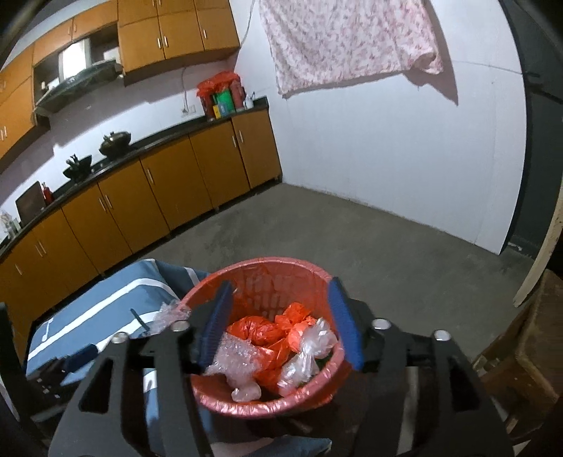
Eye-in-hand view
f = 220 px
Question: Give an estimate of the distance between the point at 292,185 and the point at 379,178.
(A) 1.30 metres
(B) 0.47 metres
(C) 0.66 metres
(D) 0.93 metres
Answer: (D) 0.93 metres

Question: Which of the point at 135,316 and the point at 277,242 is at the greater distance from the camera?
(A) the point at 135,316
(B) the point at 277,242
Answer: (B) the point at 277,242

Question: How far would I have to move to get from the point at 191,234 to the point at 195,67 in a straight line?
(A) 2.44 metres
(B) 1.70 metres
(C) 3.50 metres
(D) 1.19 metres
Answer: (B) 1.70 metres

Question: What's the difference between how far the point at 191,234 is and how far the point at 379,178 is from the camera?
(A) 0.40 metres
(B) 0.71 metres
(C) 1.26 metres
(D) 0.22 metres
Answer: (A) 0.40 metres

